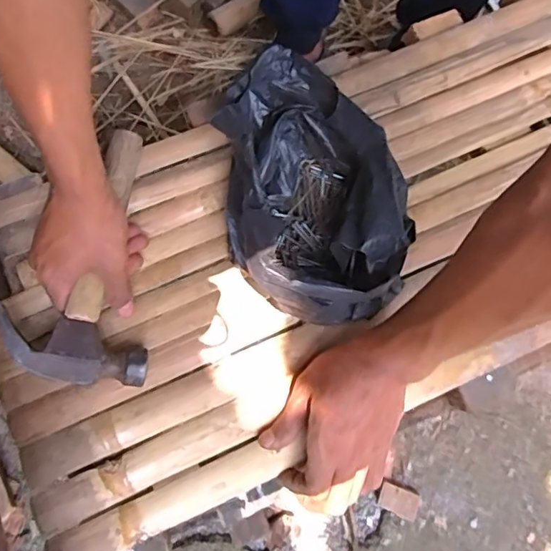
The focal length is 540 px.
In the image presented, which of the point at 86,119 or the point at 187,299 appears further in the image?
the point at 187,299

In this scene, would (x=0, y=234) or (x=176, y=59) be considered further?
(x=176, y=59)

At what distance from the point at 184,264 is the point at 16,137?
63.3 cm

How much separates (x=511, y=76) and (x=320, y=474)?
0.416 m

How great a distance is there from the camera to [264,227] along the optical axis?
0.408 m

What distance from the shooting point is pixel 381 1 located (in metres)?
1.044

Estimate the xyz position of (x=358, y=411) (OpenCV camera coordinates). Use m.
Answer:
(0.061, 0.099, 0.434)

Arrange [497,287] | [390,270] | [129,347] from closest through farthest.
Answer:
[497,287] → [390,270] → [129,347]

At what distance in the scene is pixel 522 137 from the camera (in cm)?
53.8

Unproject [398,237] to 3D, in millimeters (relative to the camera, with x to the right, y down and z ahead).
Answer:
(93, -31, 420)

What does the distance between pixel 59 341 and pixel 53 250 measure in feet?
0.233

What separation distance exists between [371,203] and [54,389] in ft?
0.990

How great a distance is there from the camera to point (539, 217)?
28.4 centimetres

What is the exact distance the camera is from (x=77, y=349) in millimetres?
424

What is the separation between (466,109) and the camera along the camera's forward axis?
0.532 metres

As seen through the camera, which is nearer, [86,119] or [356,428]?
[86,119]

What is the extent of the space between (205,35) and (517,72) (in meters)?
0.625

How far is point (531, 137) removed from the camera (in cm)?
53.9

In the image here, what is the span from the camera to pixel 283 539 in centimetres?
92.9

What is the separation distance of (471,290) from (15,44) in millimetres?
303

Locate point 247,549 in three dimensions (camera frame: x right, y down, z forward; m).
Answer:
(-0.047, 0.422, 0.924)

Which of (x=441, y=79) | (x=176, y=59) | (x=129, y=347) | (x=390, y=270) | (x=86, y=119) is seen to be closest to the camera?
(x=86, y=119)

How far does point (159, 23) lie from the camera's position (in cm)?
96.4
